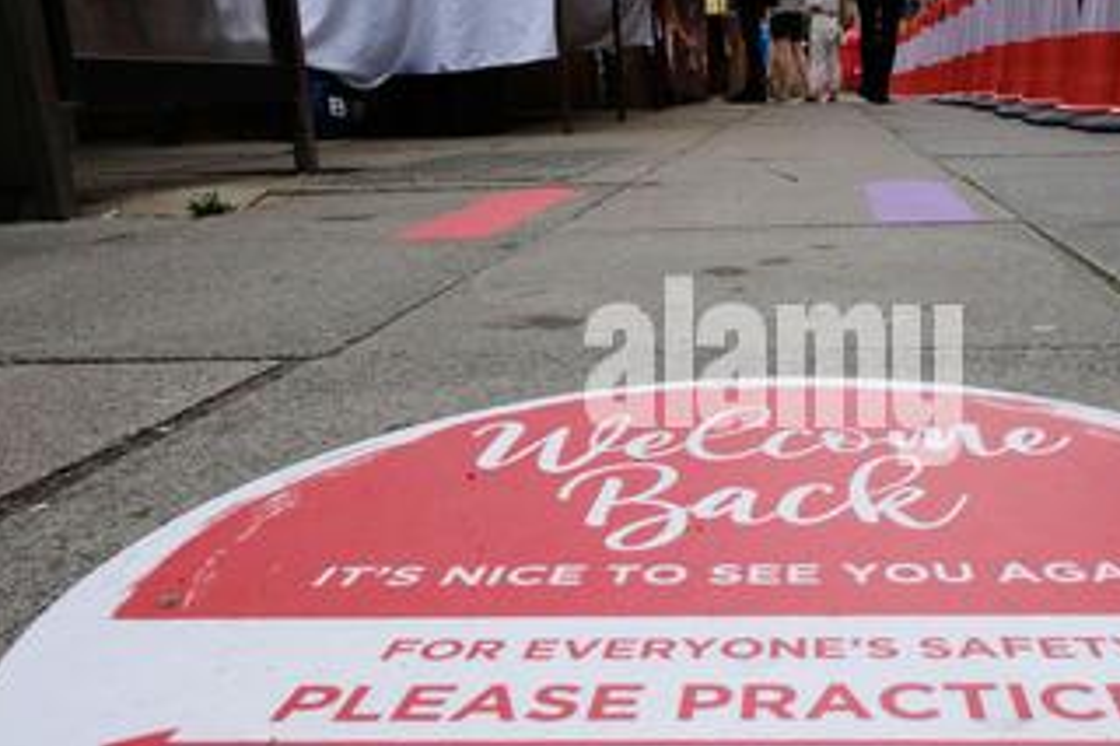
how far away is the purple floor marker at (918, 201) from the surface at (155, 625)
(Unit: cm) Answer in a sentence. In the real scene, the surface at (155, 625) and the purple floor marker at (918, 201) are separated by 189 centimetres, point to point.
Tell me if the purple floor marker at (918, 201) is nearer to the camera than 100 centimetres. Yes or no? No.
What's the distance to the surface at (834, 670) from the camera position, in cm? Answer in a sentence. The camera's distance to the surface at (834, 670) comes out to 151 centimetres.
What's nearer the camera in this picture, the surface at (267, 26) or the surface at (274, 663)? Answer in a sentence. In the comparison between the surface at (267, 26) and the surface at (274, 663), the closer to the camera is the surface at (274, 663).
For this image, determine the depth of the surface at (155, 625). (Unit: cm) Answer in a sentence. The picture puts the surface at (155, 625) at a depth of 158 centimetres.
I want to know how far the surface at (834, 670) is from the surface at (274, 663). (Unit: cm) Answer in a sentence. The straight-line distance between the surface at (834, 670) and the surface at (274, 663) is 46 centimetres.
